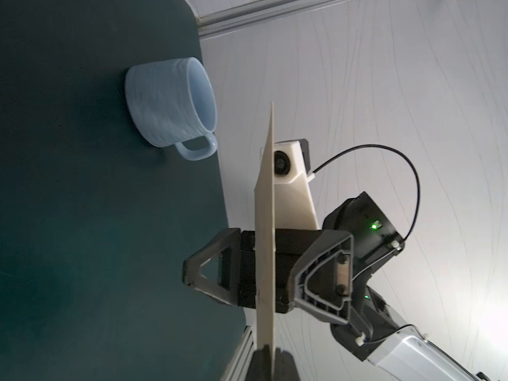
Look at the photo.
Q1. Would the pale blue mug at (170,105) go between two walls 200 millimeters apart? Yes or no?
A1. yes

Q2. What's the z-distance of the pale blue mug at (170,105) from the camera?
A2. 0.317 meters

